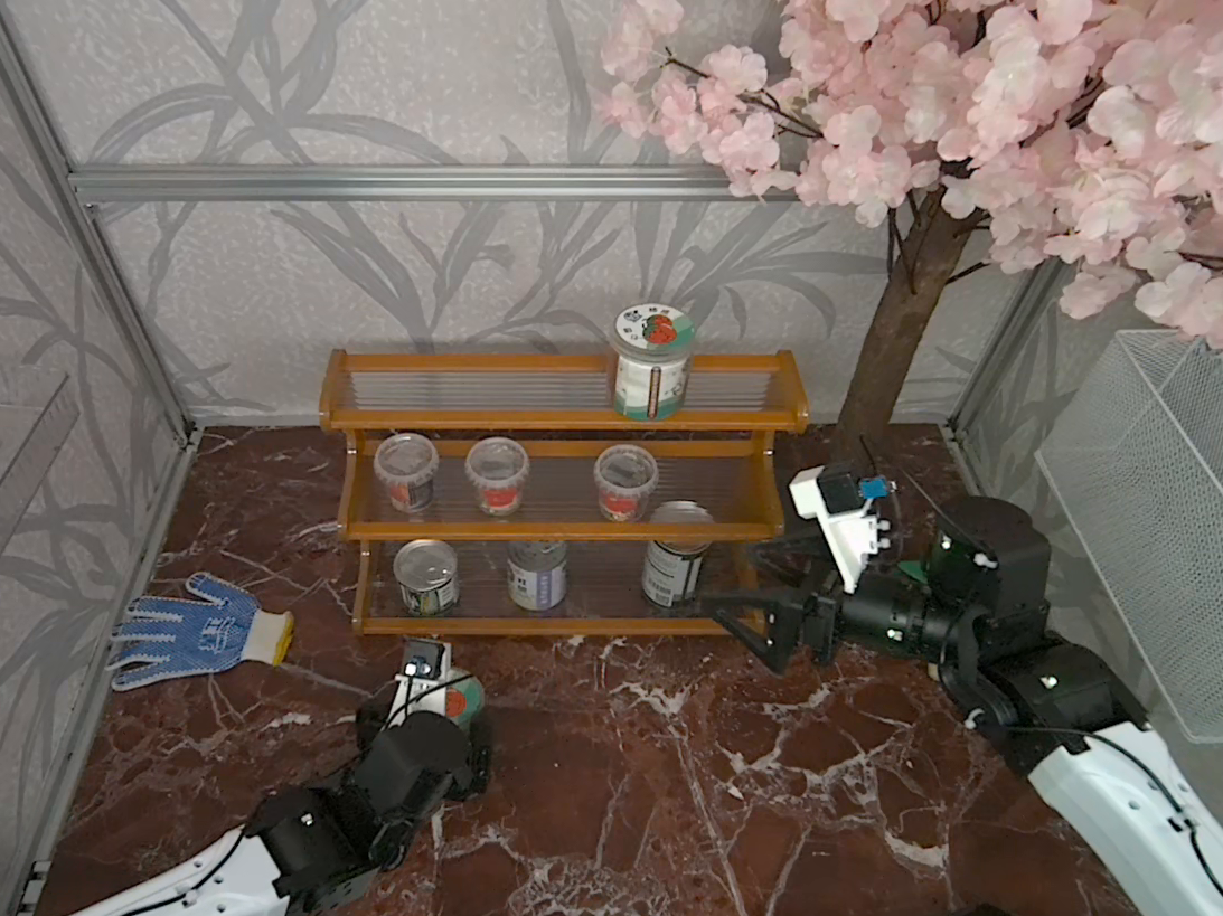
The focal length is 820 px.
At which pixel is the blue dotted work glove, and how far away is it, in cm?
(162, 640), 99.3 cm
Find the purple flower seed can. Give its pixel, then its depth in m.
(538, 574), 0.957 m
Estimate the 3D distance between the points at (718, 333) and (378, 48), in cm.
57.4
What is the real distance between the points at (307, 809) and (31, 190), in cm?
76.7
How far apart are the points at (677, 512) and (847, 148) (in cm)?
42.4
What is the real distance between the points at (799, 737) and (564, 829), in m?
0.28
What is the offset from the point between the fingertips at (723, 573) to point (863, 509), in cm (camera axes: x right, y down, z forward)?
8.1, -5.5, -8.9
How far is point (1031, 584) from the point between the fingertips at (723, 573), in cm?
22.6
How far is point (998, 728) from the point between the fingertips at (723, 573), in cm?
23.2
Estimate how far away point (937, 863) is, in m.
0.84
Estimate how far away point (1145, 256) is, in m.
0.59
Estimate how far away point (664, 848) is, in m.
0.85
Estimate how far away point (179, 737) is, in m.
0.92
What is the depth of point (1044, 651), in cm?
54.7
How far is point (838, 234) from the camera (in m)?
1.05
